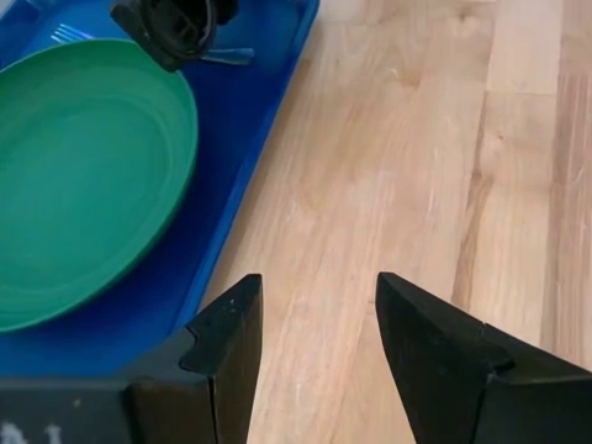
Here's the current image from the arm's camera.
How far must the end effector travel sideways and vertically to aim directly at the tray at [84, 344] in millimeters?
145mm left / 112mm down
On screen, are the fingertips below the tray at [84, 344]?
no
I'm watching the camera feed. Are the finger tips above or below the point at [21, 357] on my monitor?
above
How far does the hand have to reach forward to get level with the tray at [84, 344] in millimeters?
about 129mm
